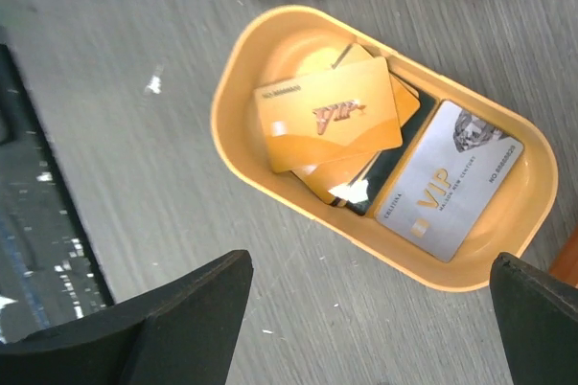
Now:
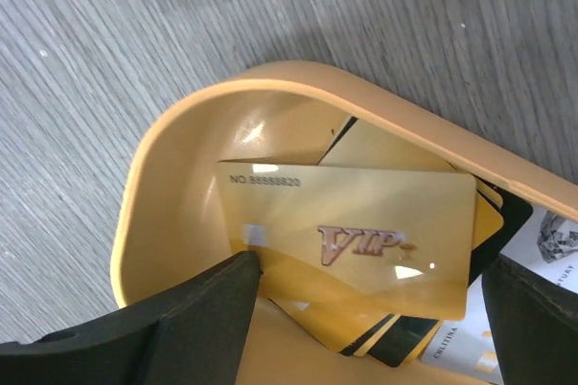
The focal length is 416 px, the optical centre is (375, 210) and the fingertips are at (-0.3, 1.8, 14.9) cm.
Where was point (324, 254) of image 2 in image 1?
[318, 127]
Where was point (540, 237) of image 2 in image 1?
[454, 132]
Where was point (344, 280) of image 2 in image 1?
[332, 140]
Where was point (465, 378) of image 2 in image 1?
[403, 239]
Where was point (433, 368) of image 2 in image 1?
[384, 226]
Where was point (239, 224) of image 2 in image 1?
[269, 124]
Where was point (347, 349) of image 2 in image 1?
[334, 201]
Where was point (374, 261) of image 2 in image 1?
[346, 122]
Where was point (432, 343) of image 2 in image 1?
[384, 204]
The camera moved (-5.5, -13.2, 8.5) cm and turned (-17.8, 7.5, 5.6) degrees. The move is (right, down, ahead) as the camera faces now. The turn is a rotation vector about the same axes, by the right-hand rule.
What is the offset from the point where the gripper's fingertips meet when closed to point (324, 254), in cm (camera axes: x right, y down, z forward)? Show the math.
In image 1: (318, 127)
Lens distortion: small
With the camera's turn undone = (318, 127) rotated by (17.8, -7.5, -5.6) degrees = (234, -16)
Disparity in y = -16 - 254 = -270 px
Pixels from centre = -16 - 210 = -226 px
Depth = (focal length · move down - pixels from centre · move ahead) / disparity = (416 · (-13.2) - (-226) · 8.5) / (-270) = (-5491.2 - (-1921)) / (-270) = -3570.2 / (-270) = 13.2 cm
Right of the camera = (x - centre x) · depth / focal length = (324 - 375) · 13.2 / 416 = -1.6 cm
Down from the camera = (y - centre y) · depth / focal length = (254 - 210) · 13.2 / 416 = 1.4 cm
From the fingertips = (right, down, depth) - fingertips = (-1.6, 1.4, 13.2) - (-0.3, 1.8, 14.9) = (-1.3, -0.4, -1.7) cm
Would closing now pinch that exact spot? maybe
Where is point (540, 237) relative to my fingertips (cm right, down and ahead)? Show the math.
In image 1: (454, 132)
Lens distortion: small
With the camera's turn undone = (454, 132) rotated by (17.8, -7.5, -5.6) degrees = (389, -18)
Disparity in y = -18 - 237 = -255 px
Pixels from centre = -18 - 210 = -228 px
Depth = (focal length · move down - pixels from centre · move ahead) / disparity = (416 · (-13.2) - (-228) · 8.5) / (-255) = (-5491.2 - (-1938)) / (-255) = -3553.2 / (-255) = 13.9 cm
Right of the camera = (x - centre x) · depth / focal length = (540 - 375) · 13.9 / 416 = 5.5 cm
Down from the camera = (y - centre y) · depth / focal length = (237 - 210) · 13.9 / 416 = 0.9 cm
From the fingertips = (right, down, depth) - fingertips = (5.5, 0.9, 13.9) - (-0.3, 1.8, 14.9) = (5.8, -0.9, -1.0) cm
Would closing now pinch that exact spot? no
